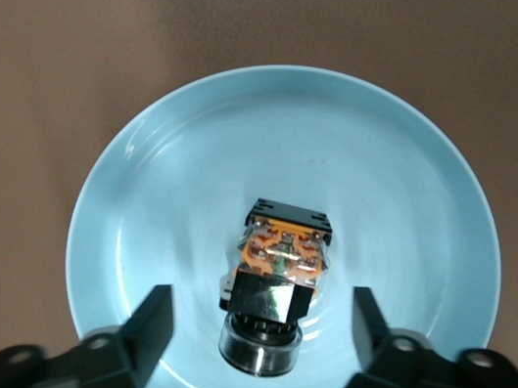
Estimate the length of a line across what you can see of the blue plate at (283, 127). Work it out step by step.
Actual size ≈ 17.8 cm
Edge pixels: (69, 233), (495, 233)
Size in the image = 495 − 69 = 426 px
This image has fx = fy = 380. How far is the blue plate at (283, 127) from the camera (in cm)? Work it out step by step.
Depth = focal length × actual size ÷ size in the image = 380 × 17.8 ÷ 426 = 15.9 cm
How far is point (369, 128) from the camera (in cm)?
15.9
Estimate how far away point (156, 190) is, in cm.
16.8
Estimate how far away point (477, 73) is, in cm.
16.6
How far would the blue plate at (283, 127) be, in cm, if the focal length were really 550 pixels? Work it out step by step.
Depth = focal length × actual size ÷ size in the image = 550 × 17.8 ÷ 426 = 23.0 cm
